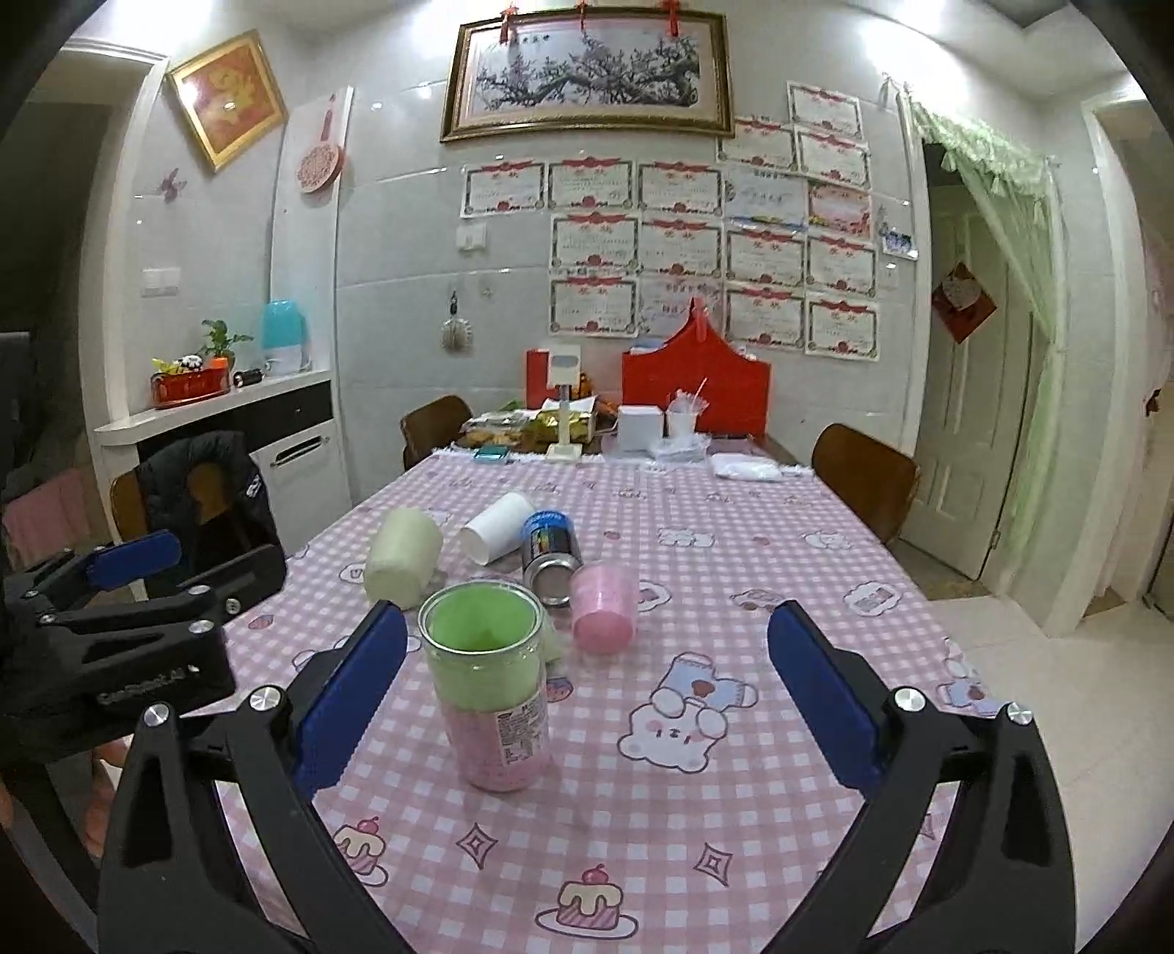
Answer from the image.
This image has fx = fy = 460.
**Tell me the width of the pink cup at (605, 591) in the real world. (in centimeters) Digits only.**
5.8

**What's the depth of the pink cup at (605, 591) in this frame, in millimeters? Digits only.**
397

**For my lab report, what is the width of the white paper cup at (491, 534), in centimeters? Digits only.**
5.8

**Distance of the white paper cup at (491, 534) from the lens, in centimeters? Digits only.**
52.3

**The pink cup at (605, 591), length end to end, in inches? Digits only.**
3.4

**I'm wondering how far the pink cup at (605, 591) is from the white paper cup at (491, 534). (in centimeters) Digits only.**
18.4

